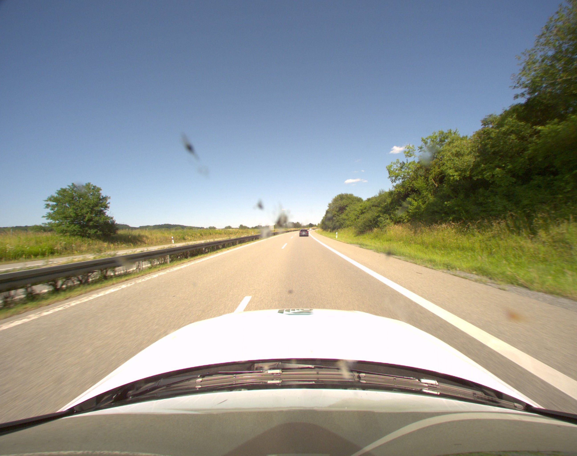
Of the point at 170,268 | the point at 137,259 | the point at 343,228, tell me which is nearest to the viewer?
the point at 137,259

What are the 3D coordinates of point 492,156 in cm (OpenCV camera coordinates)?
(1087, -375, 1172)

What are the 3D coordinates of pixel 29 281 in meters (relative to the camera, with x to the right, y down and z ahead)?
(-5.59, 1.14, 4.58)

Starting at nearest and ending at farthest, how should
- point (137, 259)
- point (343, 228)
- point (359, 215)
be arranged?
point (137, 259), point (359, 215), point (343, 228)

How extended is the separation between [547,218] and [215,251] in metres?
16.8

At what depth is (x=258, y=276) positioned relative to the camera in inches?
272

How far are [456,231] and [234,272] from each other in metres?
13.4

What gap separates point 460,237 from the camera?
12.4 metres

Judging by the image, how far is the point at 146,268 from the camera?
30.2ft

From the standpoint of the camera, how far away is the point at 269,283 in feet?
19.7

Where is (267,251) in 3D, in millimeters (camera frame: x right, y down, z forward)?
(-1699, 1644, 14806)

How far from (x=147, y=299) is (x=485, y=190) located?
1701 cm

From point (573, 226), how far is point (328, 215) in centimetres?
5972

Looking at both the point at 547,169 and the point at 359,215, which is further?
the point at 359,215

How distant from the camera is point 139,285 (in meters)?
5.93

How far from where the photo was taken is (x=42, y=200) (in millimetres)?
23806

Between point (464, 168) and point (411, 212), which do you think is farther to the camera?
point (411, 212)

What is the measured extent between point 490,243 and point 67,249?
3351cm

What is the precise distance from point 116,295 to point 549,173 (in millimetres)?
18903

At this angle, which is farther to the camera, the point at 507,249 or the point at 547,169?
the point at 547,169

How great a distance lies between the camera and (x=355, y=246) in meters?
17.9

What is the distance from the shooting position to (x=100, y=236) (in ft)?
88.2

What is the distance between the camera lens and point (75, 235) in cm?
2466
